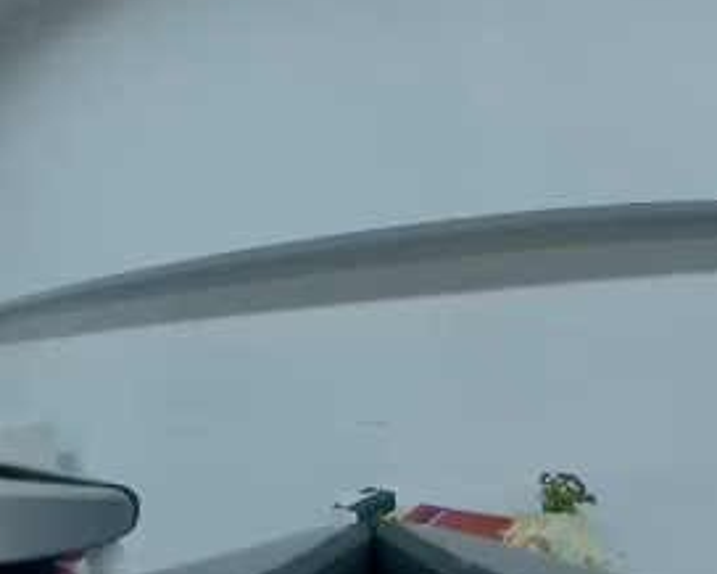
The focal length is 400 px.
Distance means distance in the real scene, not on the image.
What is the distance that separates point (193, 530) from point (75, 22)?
2.10 metres

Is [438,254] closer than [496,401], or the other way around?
[496,401]

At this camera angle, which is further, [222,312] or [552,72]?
[222,312]

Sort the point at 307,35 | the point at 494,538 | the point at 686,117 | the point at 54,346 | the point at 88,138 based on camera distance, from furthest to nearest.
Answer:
the point at 54,346 > the point at 88,138 > the point at 307,35 > the point at 686,117 > the point at 494,538

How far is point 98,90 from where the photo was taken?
4.149 feet

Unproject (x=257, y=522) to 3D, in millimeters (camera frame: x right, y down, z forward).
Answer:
(-314, 705, 1061)

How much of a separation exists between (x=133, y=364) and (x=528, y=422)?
1248 mm

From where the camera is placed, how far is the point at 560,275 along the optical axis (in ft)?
3.15

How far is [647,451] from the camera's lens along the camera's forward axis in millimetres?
835

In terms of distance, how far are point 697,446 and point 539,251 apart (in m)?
0.69

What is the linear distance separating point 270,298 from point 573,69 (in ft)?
3.35

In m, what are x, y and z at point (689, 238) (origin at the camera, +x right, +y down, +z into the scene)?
(0.889, -0.154, 0.888)

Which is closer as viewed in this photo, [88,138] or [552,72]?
[552,72]

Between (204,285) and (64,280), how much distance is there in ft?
1.68

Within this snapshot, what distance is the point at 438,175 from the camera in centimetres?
91.6

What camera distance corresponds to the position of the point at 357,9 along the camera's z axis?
1.04m

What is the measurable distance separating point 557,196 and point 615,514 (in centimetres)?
83.5

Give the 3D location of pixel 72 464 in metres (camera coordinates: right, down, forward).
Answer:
(-1.121, 0.660, 1.271)

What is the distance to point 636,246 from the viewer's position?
922mm

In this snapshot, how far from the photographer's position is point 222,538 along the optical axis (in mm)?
1080

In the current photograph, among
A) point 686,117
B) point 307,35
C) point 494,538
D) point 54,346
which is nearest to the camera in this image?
point 494,538

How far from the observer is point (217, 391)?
1.15m

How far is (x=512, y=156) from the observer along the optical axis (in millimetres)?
882
